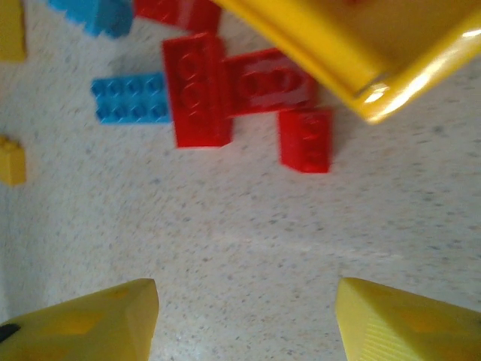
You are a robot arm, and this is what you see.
If the end effector wanted to touch the yellow bin at column 338, row 45, how should it shift along each of its own axes in cm?
=> 3.8 centimeters right; 7.0 centimeters up; 6.3 centimeters forward.
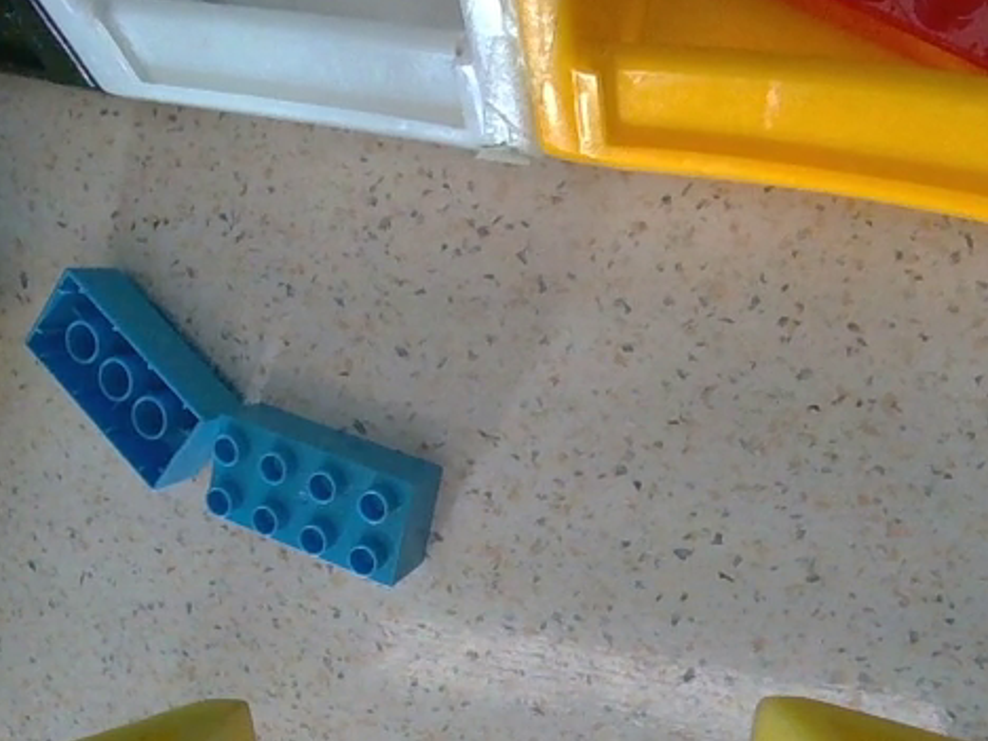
If the end effector wanted to touch the yellow bin at column 826, row 121, how should it shift along each of its own axes in cm?
=> 5.9 centimeters right; 5.7 centimeters up; 8.9 centimeters forward.
